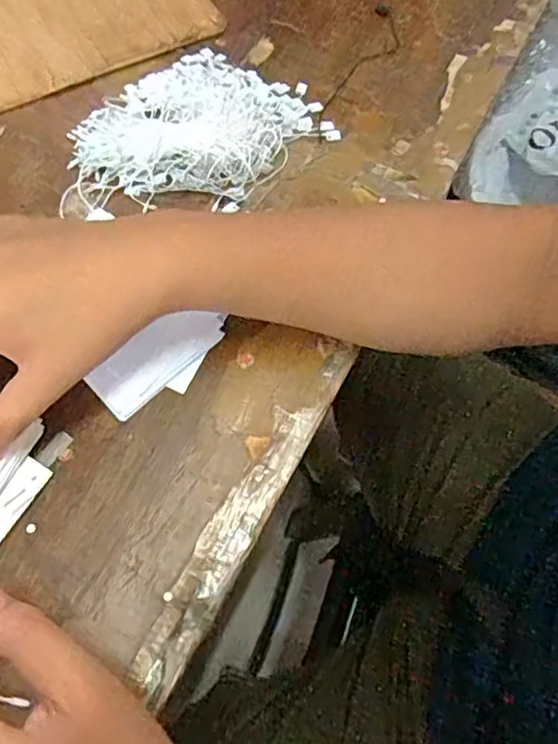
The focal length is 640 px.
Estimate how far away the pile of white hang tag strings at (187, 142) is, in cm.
41.4
